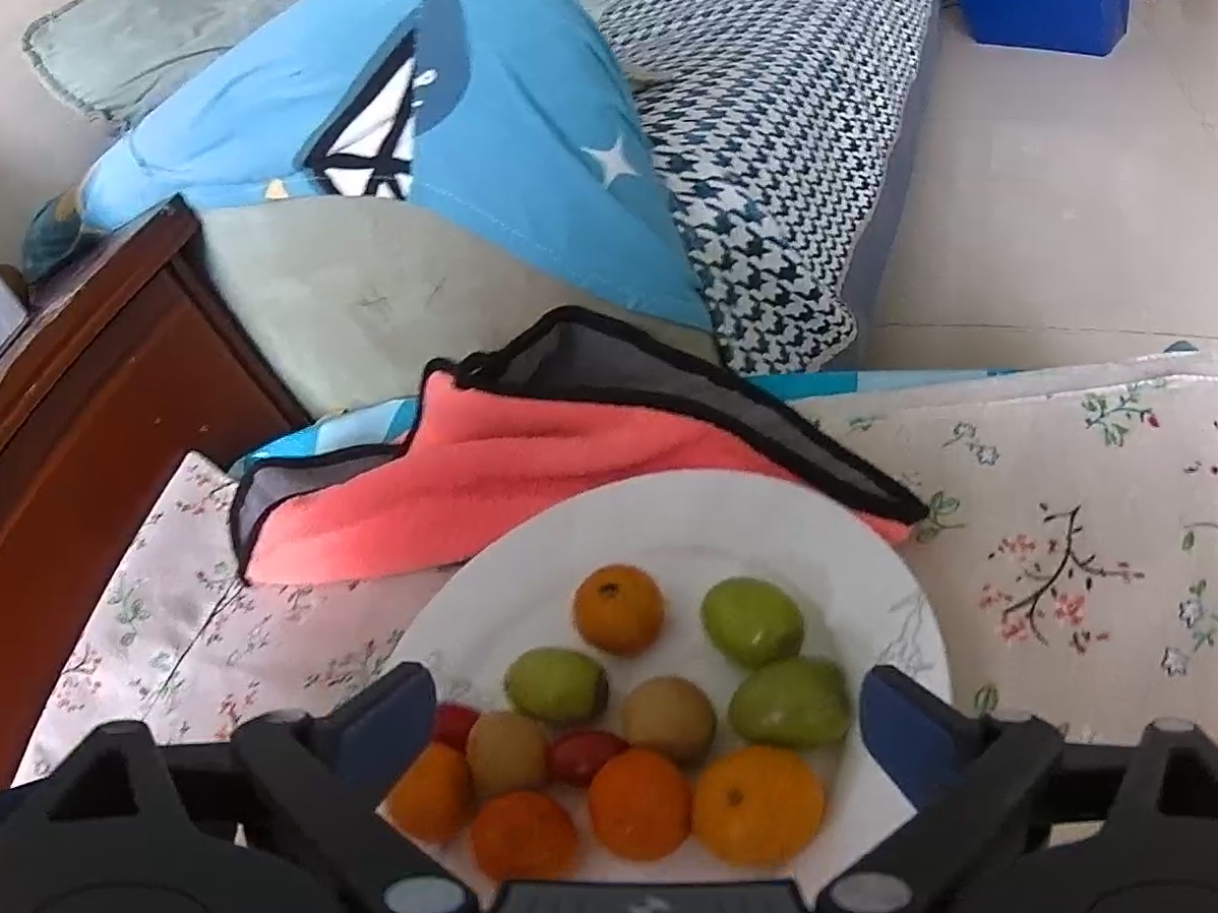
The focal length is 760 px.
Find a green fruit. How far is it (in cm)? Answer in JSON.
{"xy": [749, 618], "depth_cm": 22.2}
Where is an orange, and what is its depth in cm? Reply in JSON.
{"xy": [760, 801], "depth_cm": 18.0}
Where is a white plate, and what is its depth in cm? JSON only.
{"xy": [693, 526], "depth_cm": 27.9}
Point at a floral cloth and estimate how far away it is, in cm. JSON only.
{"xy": [1122, 553], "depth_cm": 21.6}
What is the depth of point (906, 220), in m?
0.96
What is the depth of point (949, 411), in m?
0.28
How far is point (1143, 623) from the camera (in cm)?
19.8
